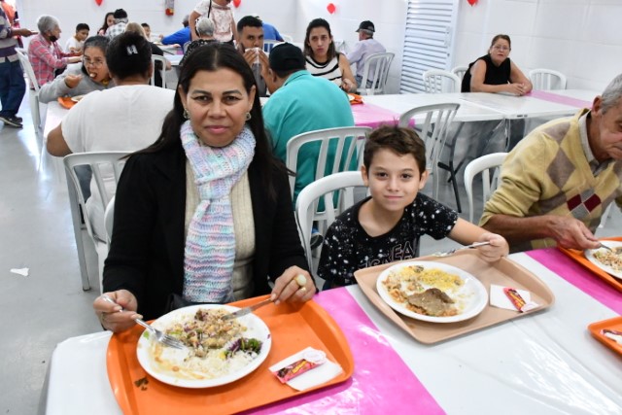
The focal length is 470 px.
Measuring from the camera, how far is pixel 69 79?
10.0ft

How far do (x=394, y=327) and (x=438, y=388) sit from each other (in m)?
0.19

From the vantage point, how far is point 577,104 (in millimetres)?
3826

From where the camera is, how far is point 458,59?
5445 millimetres

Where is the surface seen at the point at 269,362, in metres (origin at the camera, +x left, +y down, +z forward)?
(0.08, 0.31, 0.93)

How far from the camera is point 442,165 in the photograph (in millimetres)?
3873

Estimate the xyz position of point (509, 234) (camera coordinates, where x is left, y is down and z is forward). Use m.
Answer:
(-0.67, 0.09, 1.58)

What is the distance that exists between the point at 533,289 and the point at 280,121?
1529 millimetres

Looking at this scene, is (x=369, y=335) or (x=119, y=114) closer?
(x=369, y=335)

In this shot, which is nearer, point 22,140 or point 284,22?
point 22,140

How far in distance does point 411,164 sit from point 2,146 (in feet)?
16.7

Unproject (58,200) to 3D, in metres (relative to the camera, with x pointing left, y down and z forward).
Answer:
(1.98, -0.05, 3.70)

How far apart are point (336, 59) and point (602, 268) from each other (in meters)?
3.27

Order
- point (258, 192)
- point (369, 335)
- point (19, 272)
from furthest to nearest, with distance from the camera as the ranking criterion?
point (19, 272), point (258, 192), point (369, 335)

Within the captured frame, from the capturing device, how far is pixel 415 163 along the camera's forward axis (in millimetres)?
1431

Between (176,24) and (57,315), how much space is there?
747 cm

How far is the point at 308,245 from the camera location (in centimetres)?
163

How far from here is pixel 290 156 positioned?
2271mm

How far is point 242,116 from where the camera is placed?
1.31m

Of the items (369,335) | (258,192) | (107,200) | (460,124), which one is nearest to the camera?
(369,335)

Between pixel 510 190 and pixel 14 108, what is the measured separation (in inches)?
247

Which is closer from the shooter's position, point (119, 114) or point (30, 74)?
point (119, 114)

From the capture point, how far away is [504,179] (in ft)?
5.22
